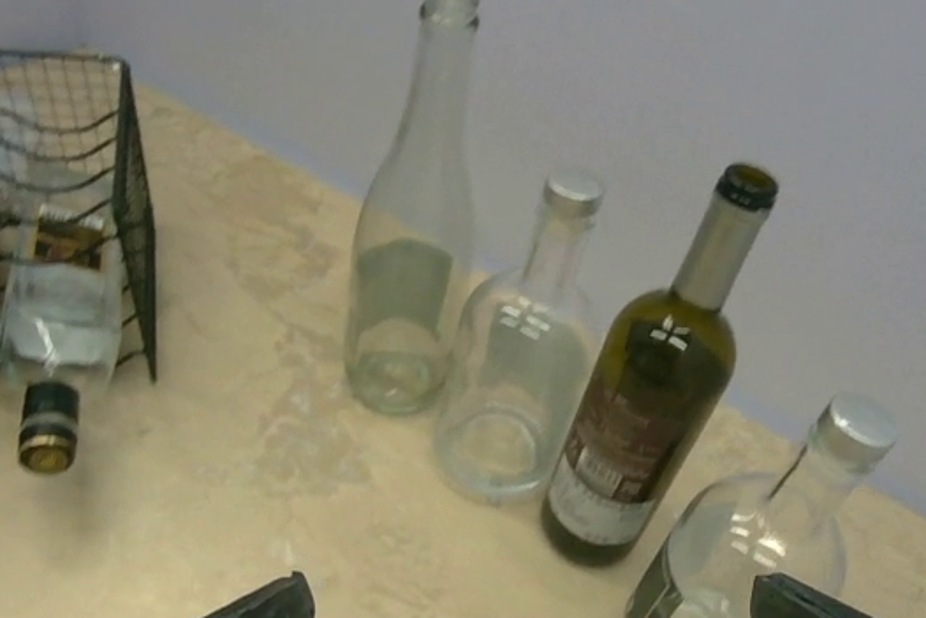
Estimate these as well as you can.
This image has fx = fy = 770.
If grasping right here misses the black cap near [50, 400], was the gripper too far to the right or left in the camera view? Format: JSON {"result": "right"}
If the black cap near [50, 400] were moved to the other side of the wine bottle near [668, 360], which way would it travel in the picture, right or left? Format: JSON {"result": "right"}
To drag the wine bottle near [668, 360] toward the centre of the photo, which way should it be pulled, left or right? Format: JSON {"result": "left"}
